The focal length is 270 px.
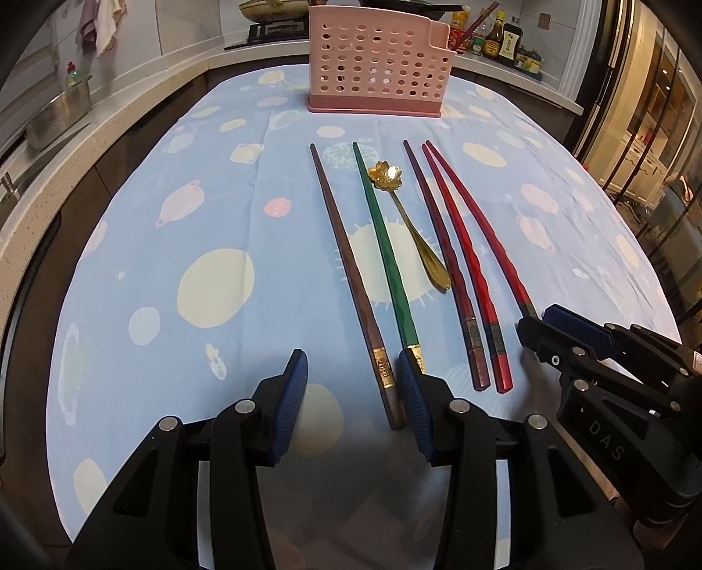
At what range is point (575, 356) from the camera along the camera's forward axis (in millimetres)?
83

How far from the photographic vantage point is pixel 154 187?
0.198m

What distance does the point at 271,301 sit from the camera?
0.142 m

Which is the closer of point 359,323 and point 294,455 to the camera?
point 294,455

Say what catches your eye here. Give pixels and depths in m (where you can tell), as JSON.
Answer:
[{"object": "dark red chopstick", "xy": [448, 252], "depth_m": 0.167}, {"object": "gold flower spoon", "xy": [412, 232], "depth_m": 0.177}, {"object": "blue tablecloth", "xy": [197, 210], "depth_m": 0.179}, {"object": "pink perforated holder", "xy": [377, 70], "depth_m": 0.249}, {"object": "metal basin", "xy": [57, 118]}]

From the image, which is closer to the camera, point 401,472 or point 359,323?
point 401,472

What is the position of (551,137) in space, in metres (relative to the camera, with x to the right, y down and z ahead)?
(0.403, -0.297, 0.372)

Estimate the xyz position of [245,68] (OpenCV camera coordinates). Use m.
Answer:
(-0.293, -0.600, 0.526)

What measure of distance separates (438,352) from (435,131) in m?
0.271

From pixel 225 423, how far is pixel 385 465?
73 mm

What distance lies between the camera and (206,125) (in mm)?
269

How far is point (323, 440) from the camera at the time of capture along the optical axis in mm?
105

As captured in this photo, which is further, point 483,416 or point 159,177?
point 159,177

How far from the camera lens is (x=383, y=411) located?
114mm

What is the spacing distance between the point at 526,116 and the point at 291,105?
509 millimetres

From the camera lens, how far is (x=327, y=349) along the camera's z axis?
0.426ft

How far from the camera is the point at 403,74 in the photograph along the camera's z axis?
256 mm

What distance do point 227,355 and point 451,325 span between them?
12.0cm
